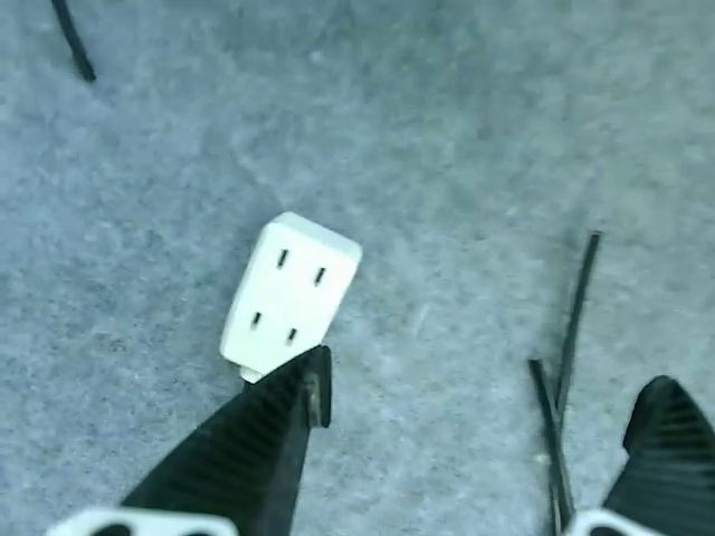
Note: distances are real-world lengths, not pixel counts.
distance from point (132, 127) to point (423, 59) ... 0.09 meters
distance from point (514, 354) to point (212, 130) ... 0.13 meters
distance from point (215, 182) to point (173, 68) ... 0.04 meters
point (93, 212) distance to camera ... 0.16 meters
point (132, 127) camera depth ... 0.16 meters
point (215, 182) depth value ... 0.16 meters
farther from viewpoint point (173, 68) vs point (514, 354) ... point (514, 354)
